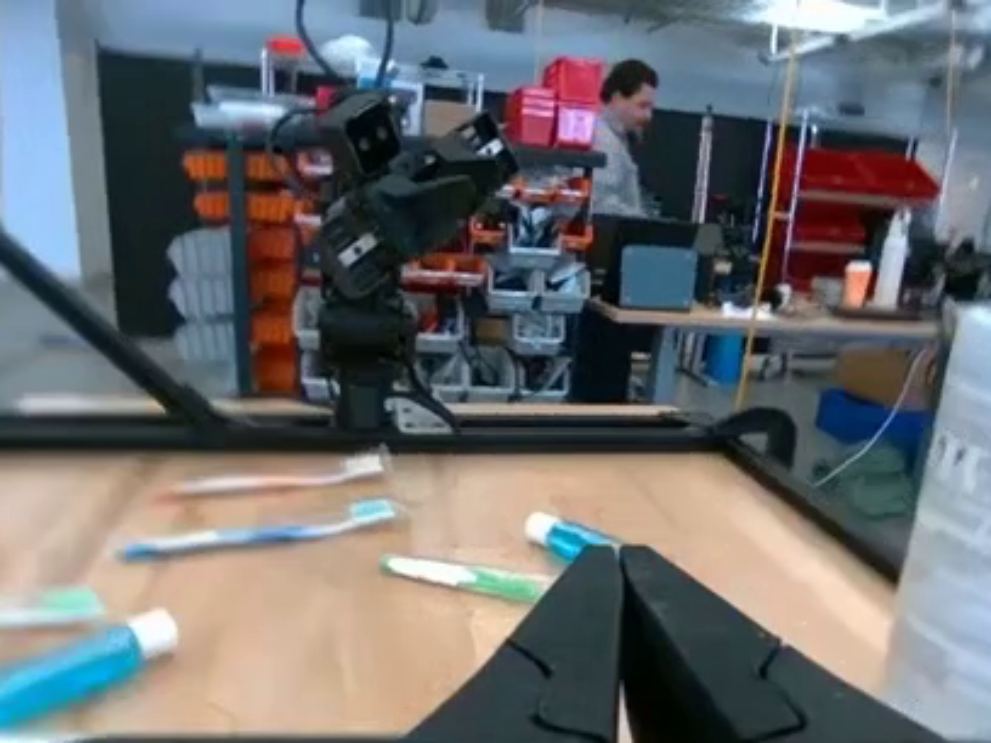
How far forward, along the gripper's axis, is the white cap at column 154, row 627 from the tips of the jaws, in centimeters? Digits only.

25.1

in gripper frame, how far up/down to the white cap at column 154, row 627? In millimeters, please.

177 down

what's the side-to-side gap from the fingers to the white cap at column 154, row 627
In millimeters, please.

210 left

